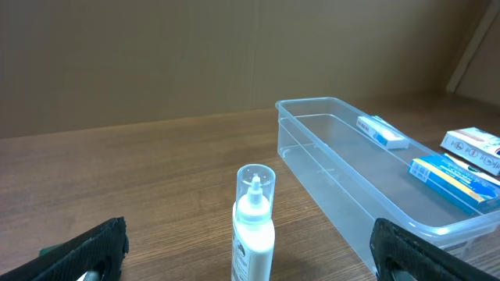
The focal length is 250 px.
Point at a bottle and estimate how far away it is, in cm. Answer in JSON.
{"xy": [255, 257], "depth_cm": 18.5}
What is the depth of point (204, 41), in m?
0.54
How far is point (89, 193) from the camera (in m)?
0.37
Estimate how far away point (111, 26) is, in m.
0.47
